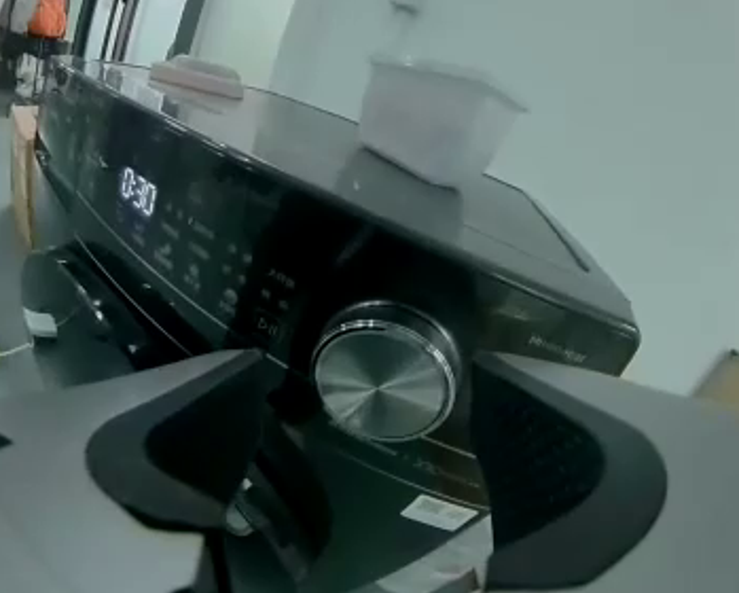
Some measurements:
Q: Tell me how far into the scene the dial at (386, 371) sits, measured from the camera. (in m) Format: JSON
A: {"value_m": 0.137}
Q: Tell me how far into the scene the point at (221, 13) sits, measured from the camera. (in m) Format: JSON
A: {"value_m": 1.049}
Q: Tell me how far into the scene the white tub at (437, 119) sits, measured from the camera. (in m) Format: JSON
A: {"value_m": 0.216}
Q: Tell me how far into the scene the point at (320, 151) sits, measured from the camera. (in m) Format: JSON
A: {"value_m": 0.226}
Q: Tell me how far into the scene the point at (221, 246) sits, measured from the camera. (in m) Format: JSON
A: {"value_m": 0.158}
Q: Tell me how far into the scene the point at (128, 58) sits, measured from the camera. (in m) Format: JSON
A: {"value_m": 1.412}
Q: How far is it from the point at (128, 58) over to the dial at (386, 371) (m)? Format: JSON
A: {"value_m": 2.610}
